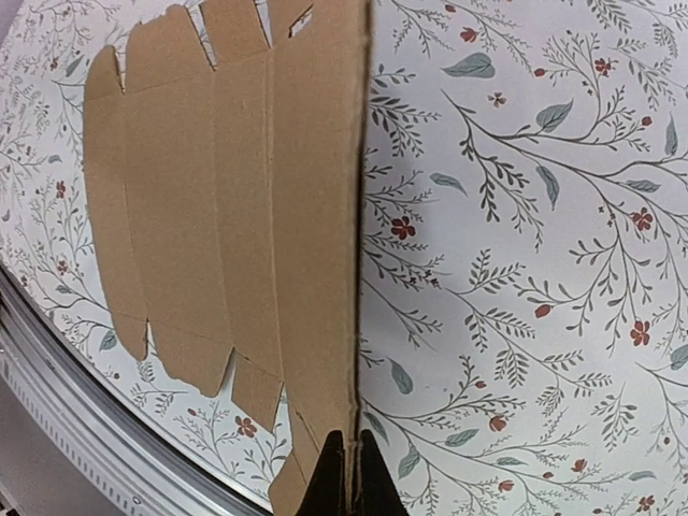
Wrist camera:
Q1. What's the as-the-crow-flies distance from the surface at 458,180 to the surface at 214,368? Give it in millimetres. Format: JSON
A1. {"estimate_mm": 212}

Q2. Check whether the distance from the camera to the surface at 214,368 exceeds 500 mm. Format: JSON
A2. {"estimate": false}

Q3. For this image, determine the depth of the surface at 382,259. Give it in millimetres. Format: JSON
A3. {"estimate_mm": 222}

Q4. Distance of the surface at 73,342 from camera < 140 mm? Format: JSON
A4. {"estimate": false}

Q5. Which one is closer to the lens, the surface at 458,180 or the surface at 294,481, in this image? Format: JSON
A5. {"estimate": "surface at 294,481"}

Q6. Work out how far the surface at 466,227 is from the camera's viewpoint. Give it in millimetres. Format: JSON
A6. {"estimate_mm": 211}

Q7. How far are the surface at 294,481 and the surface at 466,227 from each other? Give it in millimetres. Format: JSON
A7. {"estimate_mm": 178}

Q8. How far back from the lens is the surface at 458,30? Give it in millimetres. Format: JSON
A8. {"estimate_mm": 203}

